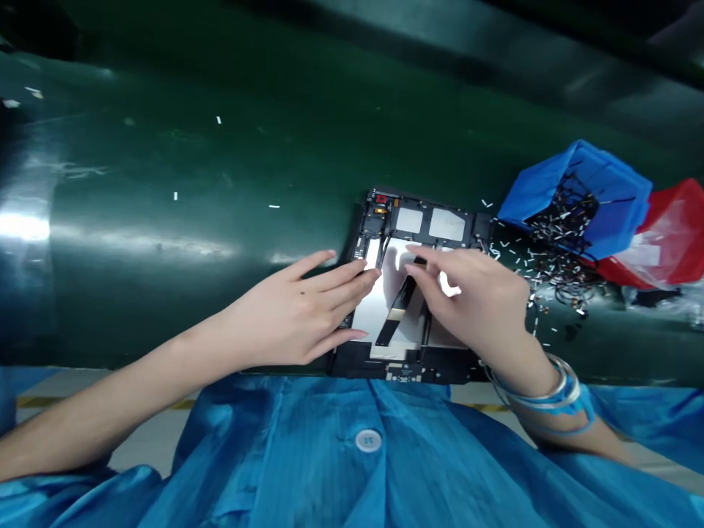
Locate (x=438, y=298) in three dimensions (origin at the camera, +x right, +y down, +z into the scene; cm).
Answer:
(7.0, 3.6, 19.1)

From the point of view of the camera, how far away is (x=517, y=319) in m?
0.175

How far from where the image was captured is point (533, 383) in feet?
0.621

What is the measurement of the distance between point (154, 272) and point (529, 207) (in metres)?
0.385

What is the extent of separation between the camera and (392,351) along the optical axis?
0.741 feet

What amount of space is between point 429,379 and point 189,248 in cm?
28.8

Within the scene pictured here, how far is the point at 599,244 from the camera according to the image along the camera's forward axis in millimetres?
281

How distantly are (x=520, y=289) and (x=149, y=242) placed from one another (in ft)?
1.020

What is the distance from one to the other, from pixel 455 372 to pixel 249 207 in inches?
11.93

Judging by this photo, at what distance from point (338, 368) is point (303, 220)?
0.635 ft

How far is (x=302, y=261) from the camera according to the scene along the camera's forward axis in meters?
0.165

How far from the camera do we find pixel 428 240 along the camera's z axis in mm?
244

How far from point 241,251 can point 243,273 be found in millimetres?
29

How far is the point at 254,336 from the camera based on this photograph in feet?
0.479

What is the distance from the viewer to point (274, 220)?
0.228 m

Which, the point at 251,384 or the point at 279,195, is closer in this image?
the point at 279,195

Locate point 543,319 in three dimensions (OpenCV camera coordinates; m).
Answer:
(0.247, 0.094, 0.312)

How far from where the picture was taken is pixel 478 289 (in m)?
0.162

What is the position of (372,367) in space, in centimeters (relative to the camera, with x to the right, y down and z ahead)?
(1.8, 12.9, 21.8)
